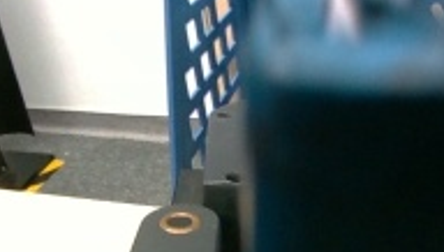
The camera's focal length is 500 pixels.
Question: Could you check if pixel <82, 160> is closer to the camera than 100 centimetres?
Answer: No.

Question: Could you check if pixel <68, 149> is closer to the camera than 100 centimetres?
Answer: No.

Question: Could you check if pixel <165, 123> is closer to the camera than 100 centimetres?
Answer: No.

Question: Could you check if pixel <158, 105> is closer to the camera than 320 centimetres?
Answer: Yes.

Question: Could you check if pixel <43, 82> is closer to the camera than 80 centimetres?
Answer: No.

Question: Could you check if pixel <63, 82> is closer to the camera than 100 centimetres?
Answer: No.

